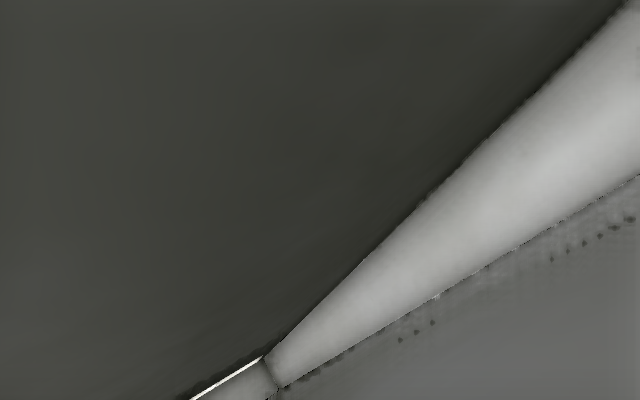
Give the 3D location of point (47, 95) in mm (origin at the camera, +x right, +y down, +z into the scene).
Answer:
(-63, -24, 86)

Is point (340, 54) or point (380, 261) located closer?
point (340, 54)

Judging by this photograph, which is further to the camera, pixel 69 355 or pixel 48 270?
pixel 69 355

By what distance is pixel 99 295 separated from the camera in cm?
18.5

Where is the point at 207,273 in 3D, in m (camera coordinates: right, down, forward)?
(-0.073, 0.048, 0.244)

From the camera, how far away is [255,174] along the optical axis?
171mm

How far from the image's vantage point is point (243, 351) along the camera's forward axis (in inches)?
27.84

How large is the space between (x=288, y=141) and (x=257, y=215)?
0.063 metres

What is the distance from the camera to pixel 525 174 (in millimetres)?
349

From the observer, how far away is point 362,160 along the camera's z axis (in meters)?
0.230

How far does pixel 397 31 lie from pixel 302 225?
0.160m

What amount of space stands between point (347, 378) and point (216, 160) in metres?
0.157

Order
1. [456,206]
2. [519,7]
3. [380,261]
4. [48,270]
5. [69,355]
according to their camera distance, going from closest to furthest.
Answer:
1. [48,270]
2. [519,7]
3. [69,355]
4. [456,206]
5. [380,261]

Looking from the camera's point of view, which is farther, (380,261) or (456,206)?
(380,261)

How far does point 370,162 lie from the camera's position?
9.50 inches

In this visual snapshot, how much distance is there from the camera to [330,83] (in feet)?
0.474

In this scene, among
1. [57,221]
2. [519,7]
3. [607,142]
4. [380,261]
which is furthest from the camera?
[380,261]

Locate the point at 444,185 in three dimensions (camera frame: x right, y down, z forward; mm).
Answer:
(140, -16, 424)

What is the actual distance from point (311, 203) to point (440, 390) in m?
0.169

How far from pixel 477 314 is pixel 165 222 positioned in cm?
13.4

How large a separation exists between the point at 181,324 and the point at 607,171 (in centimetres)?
36.5

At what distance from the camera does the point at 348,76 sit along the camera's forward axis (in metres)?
0.147

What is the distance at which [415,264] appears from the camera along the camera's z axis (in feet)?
1.631
